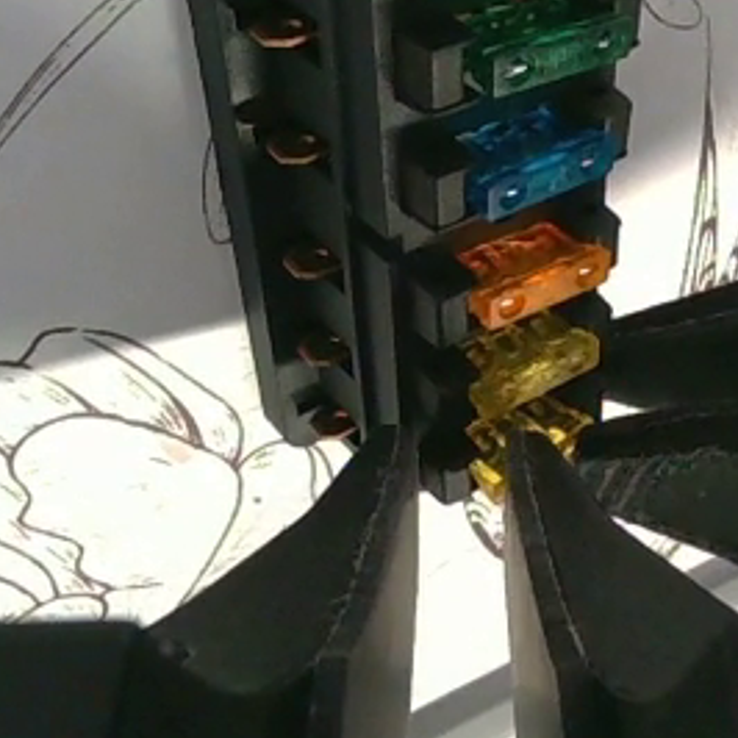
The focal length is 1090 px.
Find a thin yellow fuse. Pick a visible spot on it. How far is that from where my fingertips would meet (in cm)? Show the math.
Where the fingertips would meet: at (427, 448), depth ≈ 15.0 cm
Thin yellow fuse: at (531, 356), depth ≈ 14.5 cm
Forward = object depth - fingertip depth = 14.5 - 15.0 = -0.5 cm
Right of the fingertips ≈ 1.4 cm
Down from the fingertips ≈ -1.3 cm
Distance = √(forward² + right² + down²) = √((-0.5)² + 1.4² + (-1.3)²) = 2.0 cm
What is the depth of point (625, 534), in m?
0.102
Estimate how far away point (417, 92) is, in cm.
11.5
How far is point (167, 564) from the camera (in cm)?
17.6
